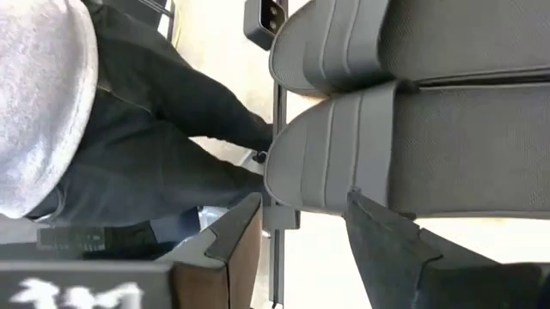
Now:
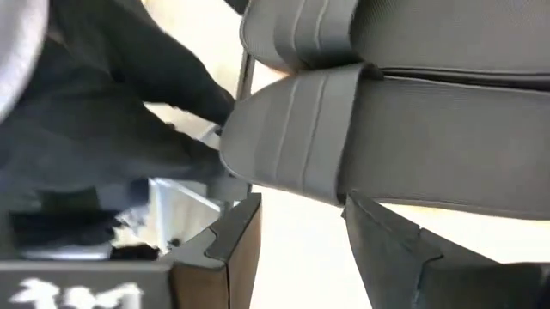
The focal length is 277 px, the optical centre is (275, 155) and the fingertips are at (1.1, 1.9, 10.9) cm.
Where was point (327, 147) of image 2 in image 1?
[373, 166]
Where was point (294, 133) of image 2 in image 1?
[336, 155]
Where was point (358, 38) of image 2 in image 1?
[387, 57]
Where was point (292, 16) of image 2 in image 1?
[318, 46]
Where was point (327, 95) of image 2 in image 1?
[365, 114]
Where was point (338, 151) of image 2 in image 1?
[384, 170]
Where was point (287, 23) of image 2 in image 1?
[314, 53]
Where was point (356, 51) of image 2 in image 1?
[387, 70]
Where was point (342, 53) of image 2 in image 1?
[373, 73]
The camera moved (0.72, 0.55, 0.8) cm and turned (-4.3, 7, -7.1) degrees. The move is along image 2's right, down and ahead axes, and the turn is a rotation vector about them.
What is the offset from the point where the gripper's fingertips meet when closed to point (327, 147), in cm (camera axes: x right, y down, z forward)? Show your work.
Same point in image 1: (373, 166)
Lens distortion: small
With the camera's turn undone = (373, 166) rotated by (4.3, -7, 7.1) degrees = (336, 155)
Disparity in x = 336 - 327 = 9 px, too small to triangulate
Depth: about 18.9 cm
Right of the camera = (x - centre x) * depth / focal length = (327 - 275) * 18.9 / 277 = 3.5 cm
Down from the camera = (y - centre y) * depth / focal length = (147 - 155) * 18.9 / 277 = -0.5 cm
Offset = (right, down, depth) - fingertips = (3.5, -0.5, 18.9) - (1.1, 1.9, 10.9) = (2.4, -2.4, 8.0) cm
Would the fingertips close on that exact spot? no
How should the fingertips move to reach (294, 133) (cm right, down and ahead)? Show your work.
Same point in image 1: (336, 155)
Lens distortion: small
With the camera's turn undone = (336, 155) rotated by (4.3, -7, 7.1) degrees = (302, 140)
Disparity in x = 302 - 294 = 8 px, too small to triangulate
Depth: about 20.8 cm
Right of the camera = (x - centre x) * depth / focal length = (294 - 275) * 20.8 / 277 = 1.4 cm
Down from the camera = (y - centre y) * depth / focal length = (133 - 155) * 20.8 / 277 = -1.7 cm
Offset = (right, down, depth) - fingertips = (1.4, -1.7, 20.8) - (1.1, 1.9, 10.9) = (0.3, -3.6, 9.9) cm
Would the fingertips close on that exact spot? no
